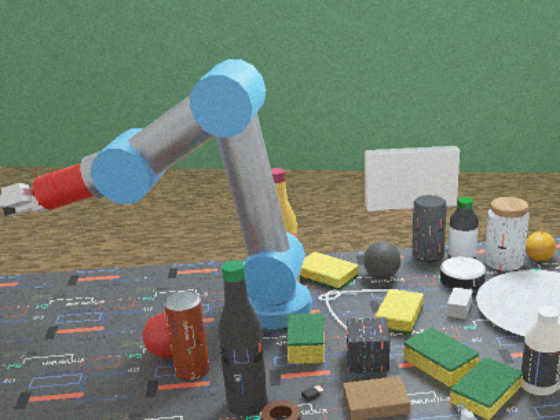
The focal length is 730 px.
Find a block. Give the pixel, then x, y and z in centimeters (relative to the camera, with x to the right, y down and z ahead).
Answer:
[458,303], at (31.1, 16.2, 125.1)

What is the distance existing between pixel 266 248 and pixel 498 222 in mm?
459

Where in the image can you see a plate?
(552, 288)

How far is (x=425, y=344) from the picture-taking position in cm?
112.9

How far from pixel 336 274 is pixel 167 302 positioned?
0.382 metres

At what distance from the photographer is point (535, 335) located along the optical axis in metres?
1.019

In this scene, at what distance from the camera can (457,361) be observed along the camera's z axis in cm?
108.2

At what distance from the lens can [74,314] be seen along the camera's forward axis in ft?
4.444

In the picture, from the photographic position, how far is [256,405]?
1.053 meters

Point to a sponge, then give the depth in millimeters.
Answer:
(401, 310), 1239 millimeters

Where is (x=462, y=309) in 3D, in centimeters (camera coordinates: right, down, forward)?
(31.8, 17.2, 124.7)

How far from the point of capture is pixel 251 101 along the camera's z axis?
111.9cm

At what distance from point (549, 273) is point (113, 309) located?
81.8cm

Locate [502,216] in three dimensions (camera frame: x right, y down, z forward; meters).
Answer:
(0.421, 0.011, 1.359)

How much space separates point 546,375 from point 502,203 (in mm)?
439

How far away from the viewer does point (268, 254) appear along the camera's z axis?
1.226m

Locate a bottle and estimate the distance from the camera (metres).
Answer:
(241, 346), 1.007 metres

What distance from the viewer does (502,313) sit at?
4.088ft
